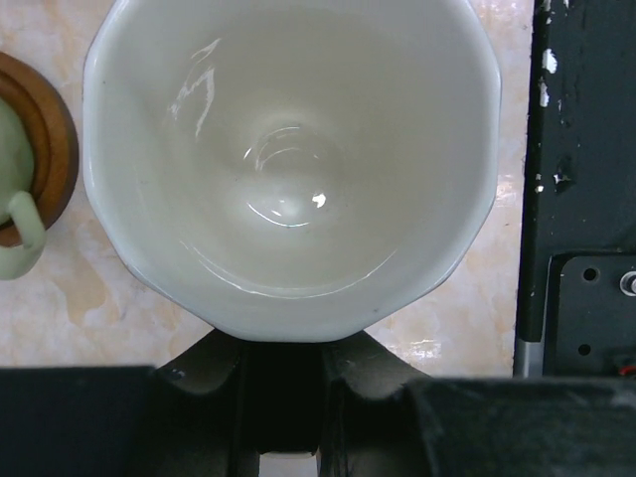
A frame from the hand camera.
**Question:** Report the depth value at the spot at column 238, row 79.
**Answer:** 12.3 centimetres

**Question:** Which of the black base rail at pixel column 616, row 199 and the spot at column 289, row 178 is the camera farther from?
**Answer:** the black base rail at pixel column 616, row 199

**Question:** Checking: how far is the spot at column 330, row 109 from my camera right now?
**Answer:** 13.4 centimetres

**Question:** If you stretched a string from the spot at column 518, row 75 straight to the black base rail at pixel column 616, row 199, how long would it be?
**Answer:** 8.3 centimetres

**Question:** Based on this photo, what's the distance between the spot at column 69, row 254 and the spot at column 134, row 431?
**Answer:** 23.1 centimetres

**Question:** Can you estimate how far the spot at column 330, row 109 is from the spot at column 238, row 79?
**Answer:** 3.0 centimetres

